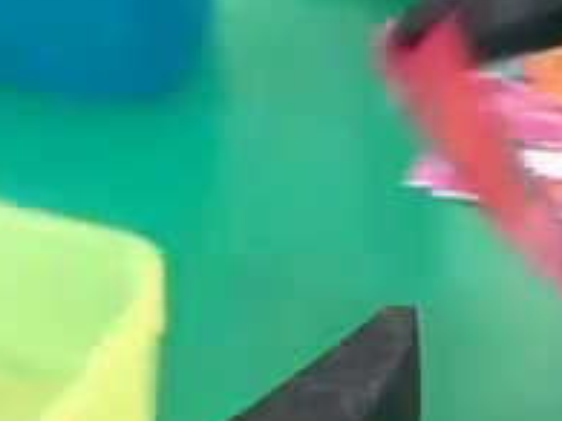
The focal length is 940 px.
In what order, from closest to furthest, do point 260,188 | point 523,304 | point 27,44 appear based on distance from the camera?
point 523,304
point 260,188
point 27,44

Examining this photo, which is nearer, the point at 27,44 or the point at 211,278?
the point at 211,278

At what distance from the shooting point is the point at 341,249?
1.243 feet

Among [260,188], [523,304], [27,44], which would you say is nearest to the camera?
[523,304]

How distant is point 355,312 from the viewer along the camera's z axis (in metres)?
0.352

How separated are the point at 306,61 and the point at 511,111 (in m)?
0.113

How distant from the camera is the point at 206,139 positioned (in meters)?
0.437

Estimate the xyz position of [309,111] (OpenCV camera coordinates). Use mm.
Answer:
(15, -48, 454)

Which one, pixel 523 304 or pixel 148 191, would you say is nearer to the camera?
pixel 523 304

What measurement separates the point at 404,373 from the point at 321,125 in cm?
35.8

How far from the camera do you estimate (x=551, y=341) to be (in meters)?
0.336

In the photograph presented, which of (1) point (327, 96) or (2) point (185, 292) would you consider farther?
(1) point (327, 96)

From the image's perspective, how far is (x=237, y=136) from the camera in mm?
438

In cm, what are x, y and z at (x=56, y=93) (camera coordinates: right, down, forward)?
(-10.1, -5.5, 46.7)

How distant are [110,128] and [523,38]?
302 millimetres

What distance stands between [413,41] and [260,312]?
0.678 feet

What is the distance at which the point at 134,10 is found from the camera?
428 millimetres

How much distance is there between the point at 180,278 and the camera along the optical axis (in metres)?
0.370

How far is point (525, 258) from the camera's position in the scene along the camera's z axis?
0.370m

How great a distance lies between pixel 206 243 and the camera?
383 millimetres

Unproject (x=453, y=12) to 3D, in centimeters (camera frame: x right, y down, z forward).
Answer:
(3.0, -3.5, 16.1)

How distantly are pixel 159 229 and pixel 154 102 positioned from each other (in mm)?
91

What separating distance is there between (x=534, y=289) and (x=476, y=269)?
0.025 m
